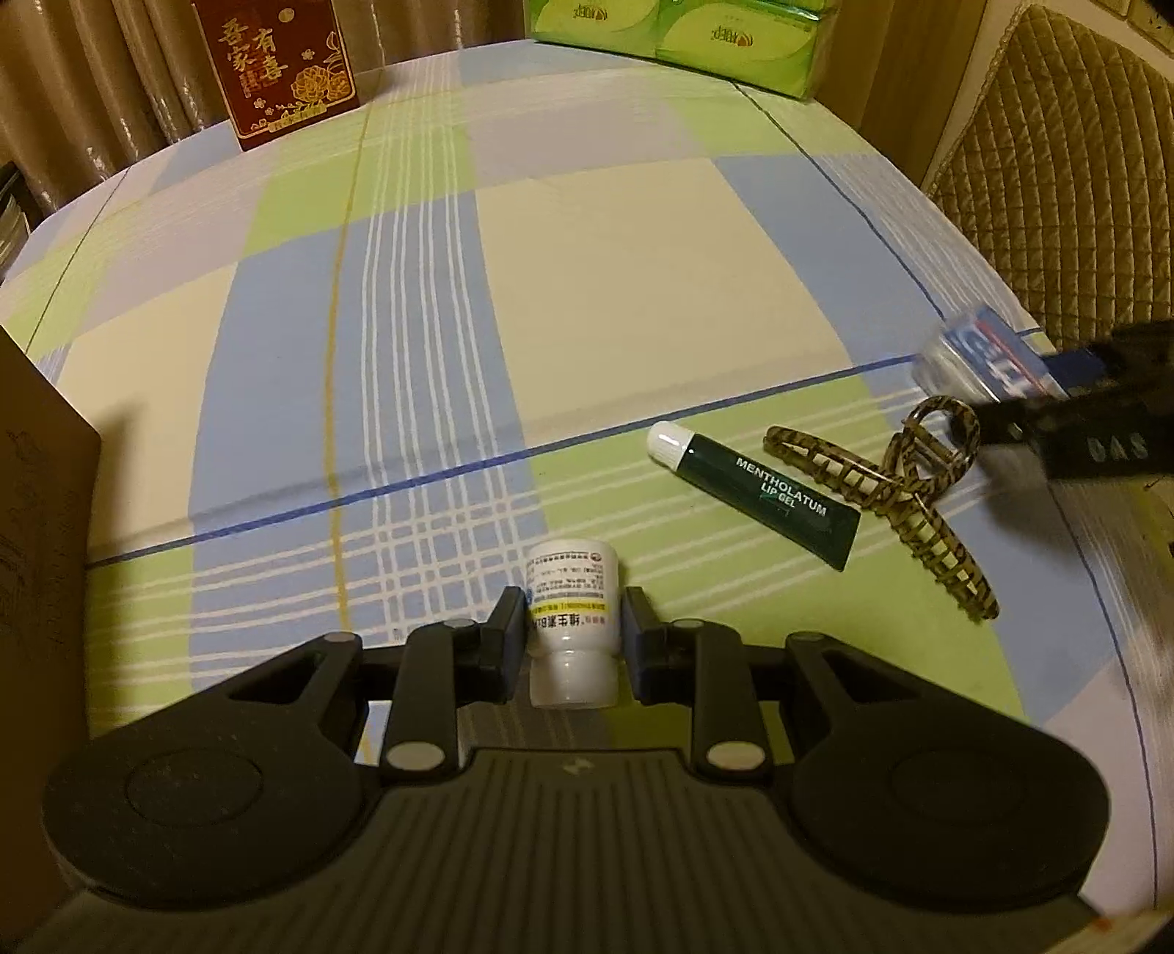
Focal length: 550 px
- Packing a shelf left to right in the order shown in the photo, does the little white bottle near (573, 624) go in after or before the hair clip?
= before
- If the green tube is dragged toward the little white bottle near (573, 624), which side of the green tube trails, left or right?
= right
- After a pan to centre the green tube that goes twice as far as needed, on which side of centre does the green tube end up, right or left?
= left
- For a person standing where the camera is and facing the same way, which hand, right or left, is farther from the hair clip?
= left
